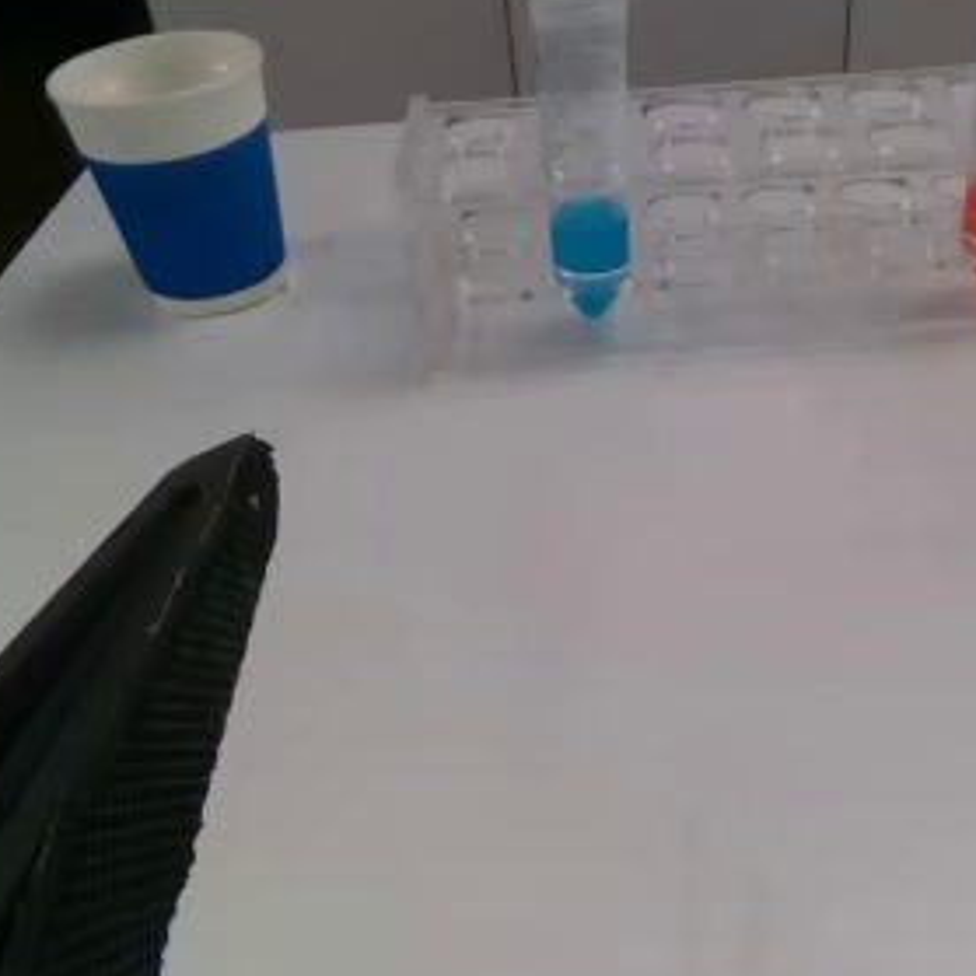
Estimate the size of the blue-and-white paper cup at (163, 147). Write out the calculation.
Physical span ≈ 10.7 cm
Edges: (149, 38), (184, 312)
Apparent span = √((184 − 149)² + (312 − 38)²) = 276 px
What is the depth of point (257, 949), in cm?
24.5
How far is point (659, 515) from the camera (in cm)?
34.7
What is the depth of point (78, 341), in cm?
45.2
